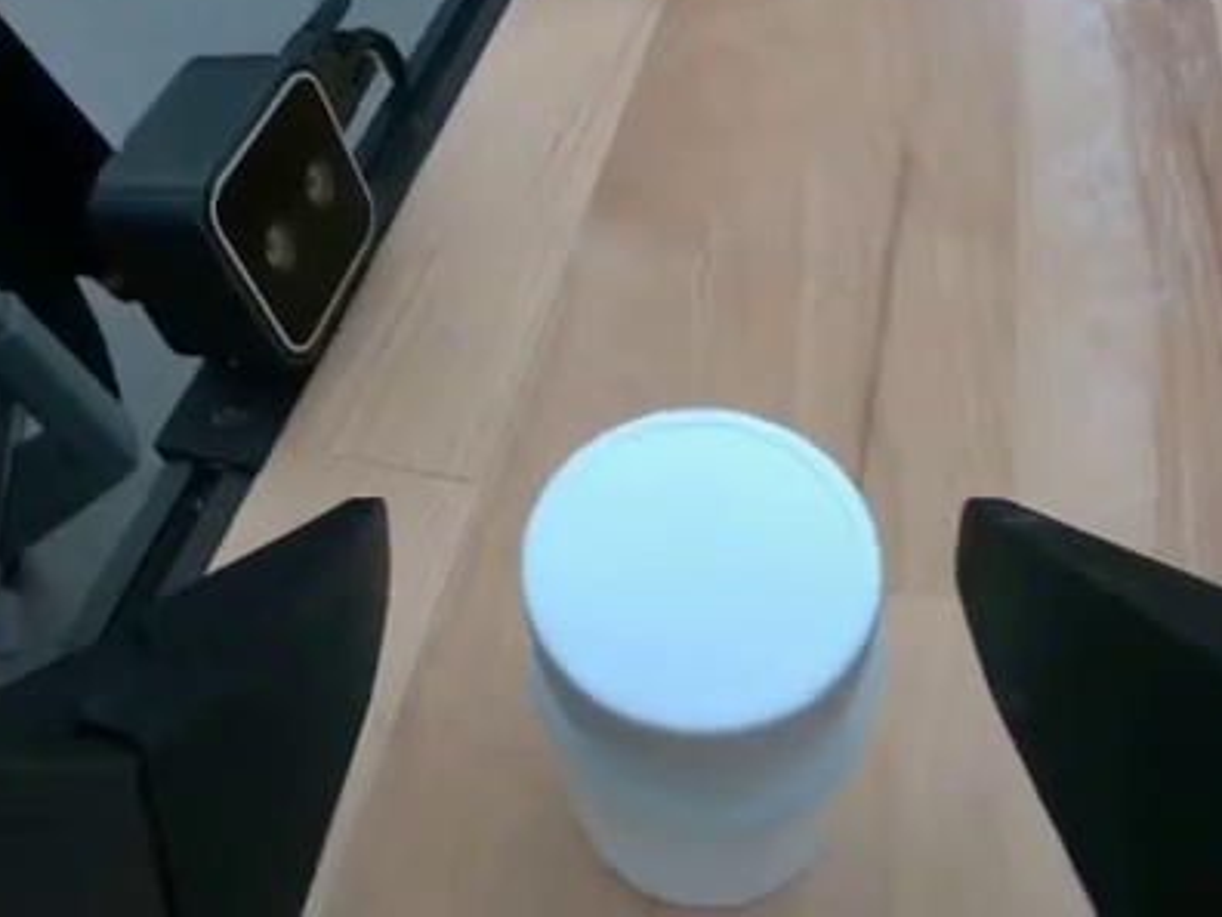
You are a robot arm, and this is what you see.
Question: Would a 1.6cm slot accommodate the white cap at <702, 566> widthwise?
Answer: Nope.

